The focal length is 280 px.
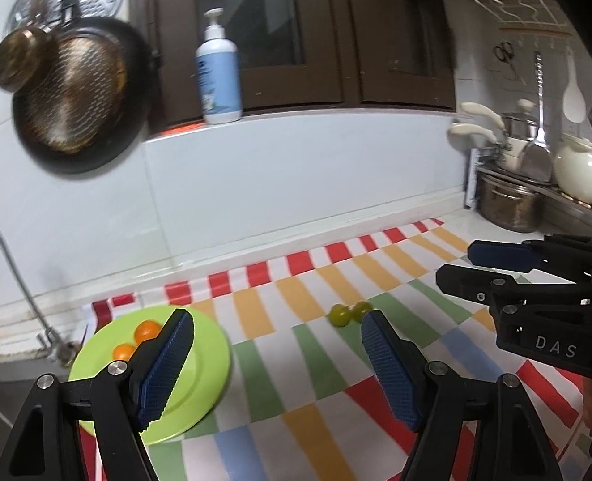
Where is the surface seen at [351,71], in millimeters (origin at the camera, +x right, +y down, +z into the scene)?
(116, -339, 472)

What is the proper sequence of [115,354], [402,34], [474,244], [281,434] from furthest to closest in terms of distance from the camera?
[402,34], [115,354], [281,434], [474,244]

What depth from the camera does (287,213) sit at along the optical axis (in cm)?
46.6

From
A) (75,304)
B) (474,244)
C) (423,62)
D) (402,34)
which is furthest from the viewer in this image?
(423,62)

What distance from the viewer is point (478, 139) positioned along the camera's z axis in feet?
2.018

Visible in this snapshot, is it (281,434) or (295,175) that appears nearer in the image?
(281,434)

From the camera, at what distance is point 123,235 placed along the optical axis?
361 millimetres

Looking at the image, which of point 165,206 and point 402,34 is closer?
point 165,206

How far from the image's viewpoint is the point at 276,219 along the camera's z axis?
0.462 meters

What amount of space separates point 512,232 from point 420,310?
0.417 m

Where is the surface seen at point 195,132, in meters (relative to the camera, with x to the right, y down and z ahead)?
(-0.140, -0.154, 0.351)

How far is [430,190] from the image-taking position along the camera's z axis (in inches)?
23.59

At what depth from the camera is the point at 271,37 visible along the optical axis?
1.315ft

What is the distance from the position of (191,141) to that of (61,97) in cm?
20.2

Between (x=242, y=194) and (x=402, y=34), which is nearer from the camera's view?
(x=242, y=194)

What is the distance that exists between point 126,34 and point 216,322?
0.415 meters

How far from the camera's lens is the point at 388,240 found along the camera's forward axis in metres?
0.524

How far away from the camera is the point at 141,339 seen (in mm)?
285

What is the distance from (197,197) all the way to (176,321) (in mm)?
324

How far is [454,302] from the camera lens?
1.150 ft

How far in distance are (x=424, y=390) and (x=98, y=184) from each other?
1.398ft

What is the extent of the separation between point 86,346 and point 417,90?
82.7 cm

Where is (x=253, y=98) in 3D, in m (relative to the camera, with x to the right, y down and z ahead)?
(-0.070, -0.246, 0.428)
